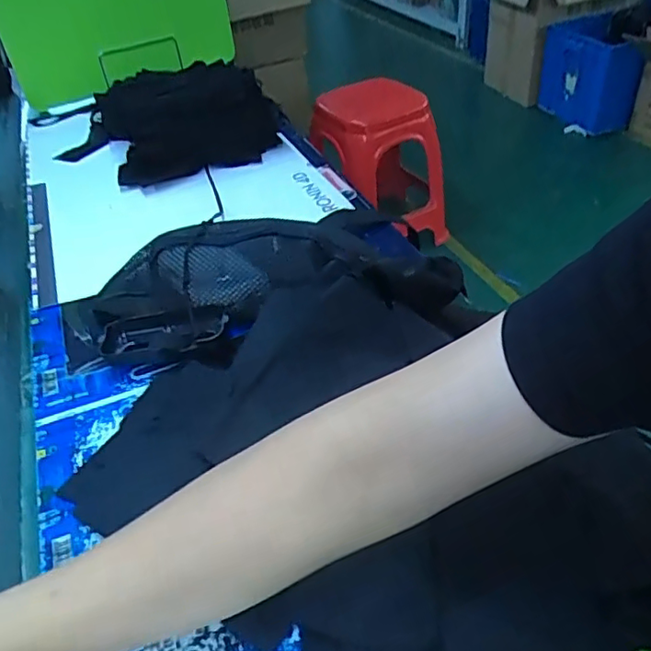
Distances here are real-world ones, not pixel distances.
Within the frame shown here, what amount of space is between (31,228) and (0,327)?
17.3 centimetres

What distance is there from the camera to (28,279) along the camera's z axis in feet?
2.019

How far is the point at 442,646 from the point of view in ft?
1.029

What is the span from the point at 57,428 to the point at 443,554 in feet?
1.030

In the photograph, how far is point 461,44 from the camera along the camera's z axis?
2392mm

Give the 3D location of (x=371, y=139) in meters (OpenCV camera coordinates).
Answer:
(0.119, -0.476, 1.498)

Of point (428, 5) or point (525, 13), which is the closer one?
point (525, 13)

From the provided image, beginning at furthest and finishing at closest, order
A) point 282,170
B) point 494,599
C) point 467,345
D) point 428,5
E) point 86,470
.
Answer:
point 428,5 → point 282,170 → point 86,470 → point 494,599 → point 467,345

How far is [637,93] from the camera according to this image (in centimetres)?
185.7

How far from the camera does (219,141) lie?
0.901m

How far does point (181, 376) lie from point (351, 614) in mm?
224

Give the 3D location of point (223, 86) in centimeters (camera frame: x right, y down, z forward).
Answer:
(-13.8, -32.4, 79.6)

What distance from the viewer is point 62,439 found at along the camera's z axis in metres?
0.458

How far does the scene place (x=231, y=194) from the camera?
2.331 ft

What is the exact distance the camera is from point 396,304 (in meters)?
0.446

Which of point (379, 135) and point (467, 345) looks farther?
point (379, 135)

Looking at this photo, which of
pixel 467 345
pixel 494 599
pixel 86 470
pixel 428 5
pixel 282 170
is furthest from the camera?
pixel 428 5

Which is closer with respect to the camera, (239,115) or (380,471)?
(380,471)

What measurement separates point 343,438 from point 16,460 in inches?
11.47

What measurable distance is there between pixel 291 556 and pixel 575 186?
1.978 metres

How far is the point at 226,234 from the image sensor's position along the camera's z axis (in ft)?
1.795

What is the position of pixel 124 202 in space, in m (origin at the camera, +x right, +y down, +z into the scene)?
(-0.258, -0.157, 0.752)

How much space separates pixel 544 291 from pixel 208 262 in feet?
1.097
